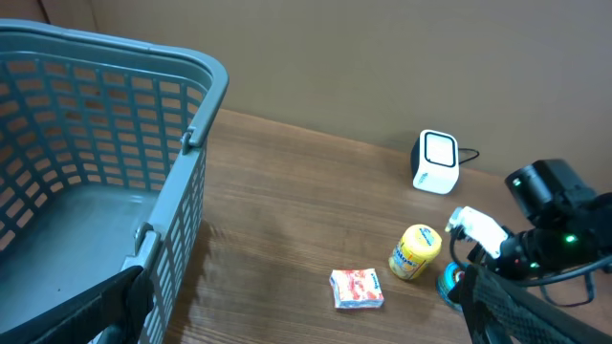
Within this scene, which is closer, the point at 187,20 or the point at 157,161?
the point at 157,161

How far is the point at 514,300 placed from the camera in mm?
71

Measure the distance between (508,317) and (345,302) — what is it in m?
0.404

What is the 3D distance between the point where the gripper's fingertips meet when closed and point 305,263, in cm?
43.4

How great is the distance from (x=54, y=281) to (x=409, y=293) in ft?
1.681

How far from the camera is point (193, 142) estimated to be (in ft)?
0.864

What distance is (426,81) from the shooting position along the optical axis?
2.205 feet

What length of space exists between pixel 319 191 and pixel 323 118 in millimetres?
223

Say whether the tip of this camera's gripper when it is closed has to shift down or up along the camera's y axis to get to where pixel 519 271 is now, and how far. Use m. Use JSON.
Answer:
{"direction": "down", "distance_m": 0.089}

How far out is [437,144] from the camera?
2.254ft

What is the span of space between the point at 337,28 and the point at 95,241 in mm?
571

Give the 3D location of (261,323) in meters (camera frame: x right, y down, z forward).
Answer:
(-0.063, 0.212, 0.434)

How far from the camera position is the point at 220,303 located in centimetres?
44.3

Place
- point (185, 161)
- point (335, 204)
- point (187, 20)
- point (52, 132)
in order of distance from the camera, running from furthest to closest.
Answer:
1. point (187, 20)
2. point (335, 204)
3. point (52, 132)
4. point (185, 161)

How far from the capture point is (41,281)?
396mm

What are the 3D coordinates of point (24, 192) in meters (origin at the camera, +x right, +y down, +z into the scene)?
(-0.387, 0.027, 0.420)

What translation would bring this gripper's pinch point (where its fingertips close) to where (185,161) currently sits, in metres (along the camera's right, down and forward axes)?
(-0.100, -0.043, 0.163)

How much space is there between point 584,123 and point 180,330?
88.4 centimetres

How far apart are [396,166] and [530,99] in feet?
1.028

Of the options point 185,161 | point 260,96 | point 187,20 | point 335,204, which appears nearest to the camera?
point 185,161

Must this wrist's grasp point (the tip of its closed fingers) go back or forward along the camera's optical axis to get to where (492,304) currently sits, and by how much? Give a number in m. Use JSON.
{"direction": "back", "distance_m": 0.017}

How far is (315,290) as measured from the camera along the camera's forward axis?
48.2 cm

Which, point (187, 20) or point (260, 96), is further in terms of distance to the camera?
point (260, 96)

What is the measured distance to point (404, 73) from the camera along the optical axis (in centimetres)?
66.7

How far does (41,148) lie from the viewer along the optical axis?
430 mm

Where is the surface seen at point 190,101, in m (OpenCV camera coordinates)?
(-0.150, -0.092, 0.401)

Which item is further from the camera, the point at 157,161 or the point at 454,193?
the point at 454,193
